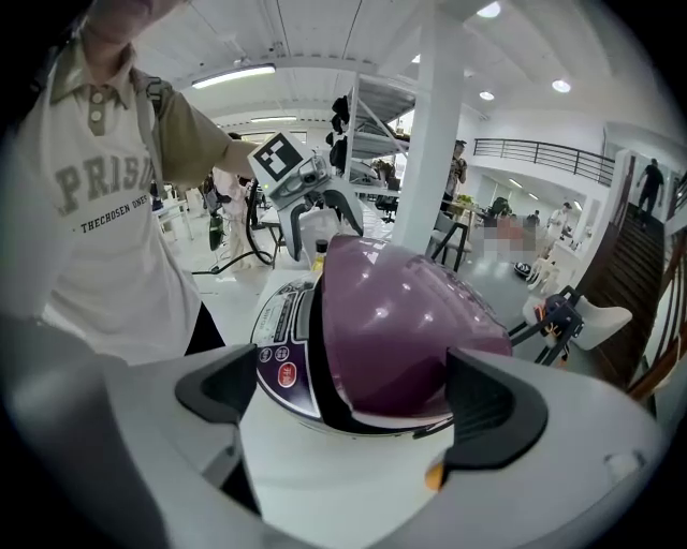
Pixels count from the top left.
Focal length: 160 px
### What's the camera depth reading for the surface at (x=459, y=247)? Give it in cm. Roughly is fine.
Maybe 115 cm.

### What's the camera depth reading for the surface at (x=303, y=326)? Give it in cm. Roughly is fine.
Maybe 17 cm.

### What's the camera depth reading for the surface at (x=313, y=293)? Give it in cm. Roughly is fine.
Maybe 22 cm.

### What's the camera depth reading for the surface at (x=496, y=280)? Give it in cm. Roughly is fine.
Maybe 170 cm.

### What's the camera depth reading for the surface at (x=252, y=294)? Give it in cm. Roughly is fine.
Maybe 158 cm.

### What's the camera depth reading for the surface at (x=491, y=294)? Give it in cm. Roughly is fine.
Maybe 145 cm.

